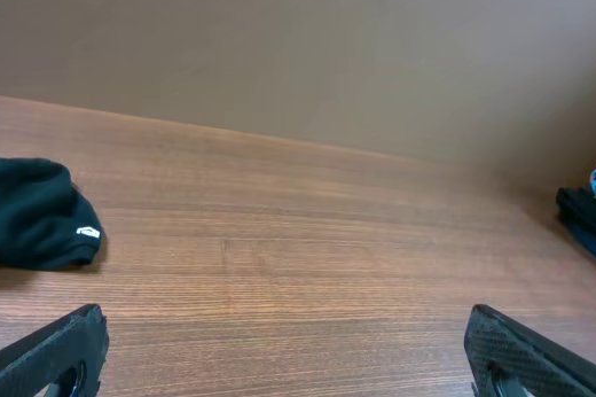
Tell me the sideways distance I'd have to cover to line up with the black garment at (7, 213). It comes to 21.4 cm left.
Lateral offset direction of the small white logo at (86, 231) relative to the TCP: left or right? Left, that's it.
How far does the black garment at (7, 213) lie from the point of view of this shot? Approximately 28.0 cm.
